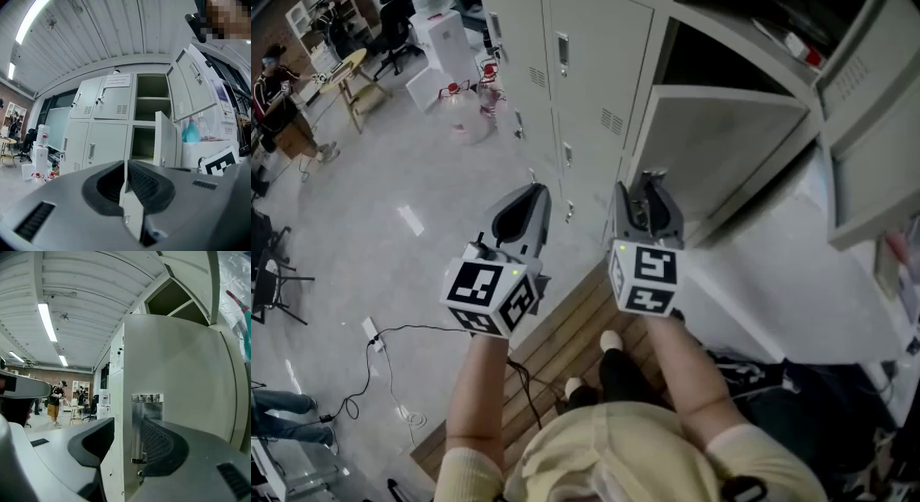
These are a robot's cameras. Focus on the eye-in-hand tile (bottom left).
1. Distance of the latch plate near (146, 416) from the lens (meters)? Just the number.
0.098
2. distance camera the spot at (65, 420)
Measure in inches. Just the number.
104.1
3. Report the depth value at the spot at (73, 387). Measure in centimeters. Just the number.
418.0
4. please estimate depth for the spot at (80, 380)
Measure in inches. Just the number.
175.2
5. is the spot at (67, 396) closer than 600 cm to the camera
yes
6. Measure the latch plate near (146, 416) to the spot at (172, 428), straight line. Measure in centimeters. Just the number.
4.1
